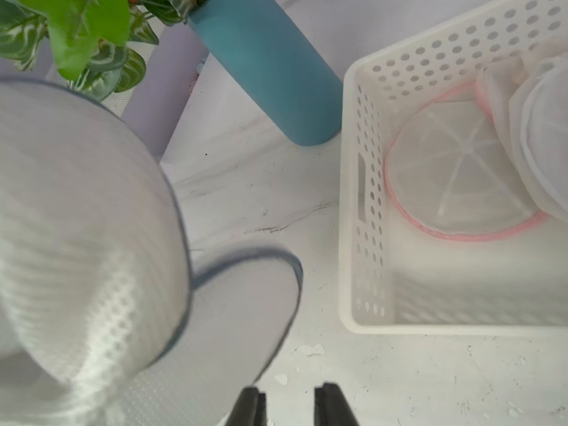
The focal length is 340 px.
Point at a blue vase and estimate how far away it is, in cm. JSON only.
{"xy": [243, 26], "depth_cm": 31.8}
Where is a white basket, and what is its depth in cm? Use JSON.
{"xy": [562, 275], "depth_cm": 25.9}
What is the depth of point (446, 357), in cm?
28.9
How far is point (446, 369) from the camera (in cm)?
28.5
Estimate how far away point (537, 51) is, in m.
0.306
